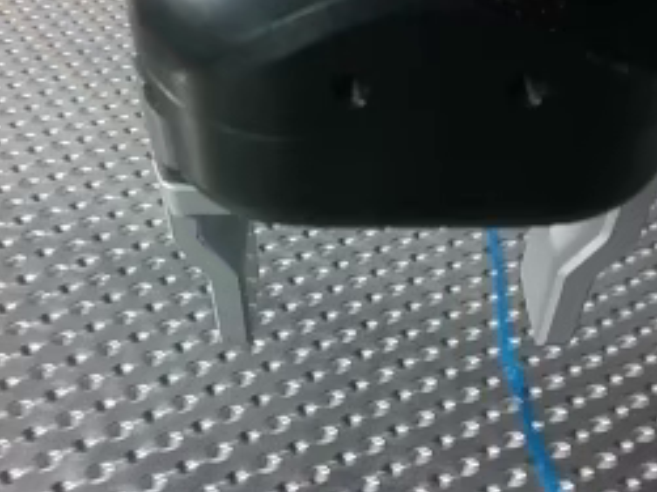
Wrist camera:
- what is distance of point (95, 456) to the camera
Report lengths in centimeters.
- Somewhere near 30.3 cm.
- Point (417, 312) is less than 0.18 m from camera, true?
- no
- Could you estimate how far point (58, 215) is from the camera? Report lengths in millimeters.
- Its depth is about 411 mm.
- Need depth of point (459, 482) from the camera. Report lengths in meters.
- The depth is 0.321 m.
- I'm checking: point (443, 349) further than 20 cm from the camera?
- yes
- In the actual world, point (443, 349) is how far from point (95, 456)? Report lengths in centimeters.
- Close to 16.6 cm.
